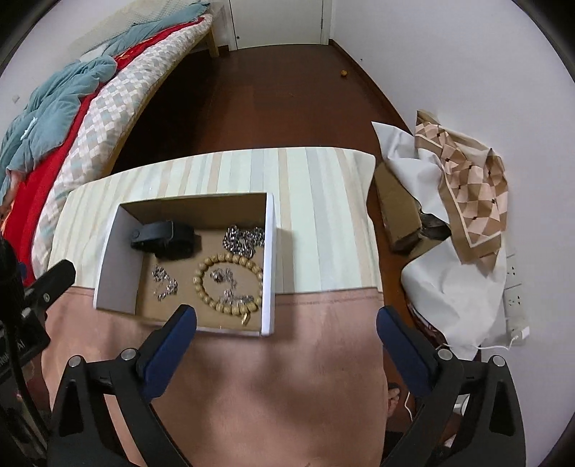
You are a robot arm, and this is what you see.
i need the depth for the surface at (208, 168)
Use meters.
It's 0.297m away.
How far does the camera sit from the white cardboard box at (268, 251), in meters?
Roughly 0.173m.
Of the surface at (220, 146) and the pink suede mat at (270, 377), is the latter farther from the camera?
no
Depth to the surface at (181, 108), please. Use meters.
Somewhere near 1.070m.
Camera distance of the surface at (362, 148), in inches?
It's roughly 35.6in from the lens.
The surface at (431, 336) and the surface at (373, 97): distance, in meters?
Roughly 1.315m.
